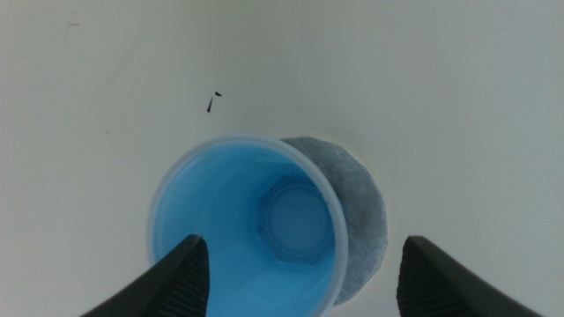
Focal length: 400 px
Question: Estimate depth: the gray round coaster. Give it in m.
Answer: 0.197 meters

